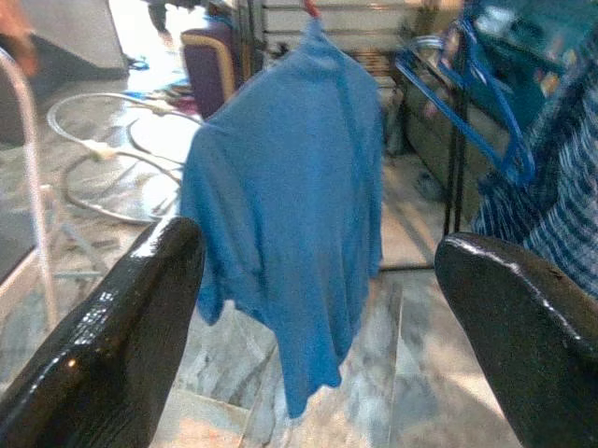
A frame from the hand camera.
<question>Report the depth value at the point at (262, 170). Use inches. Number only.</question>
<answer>14.9</answer>
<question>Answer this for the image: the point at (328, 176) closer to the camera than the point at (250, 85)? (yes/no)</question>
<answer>no</answer>
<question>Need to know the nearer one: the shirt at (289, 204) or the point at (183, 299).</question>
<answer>point at (183, 299)</answer>
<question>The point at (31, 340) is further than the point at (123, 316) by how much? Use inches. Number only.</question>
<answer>32.9</answer>
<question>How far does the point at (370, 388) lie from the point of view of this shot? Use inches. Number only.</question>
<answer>33.0</answer>
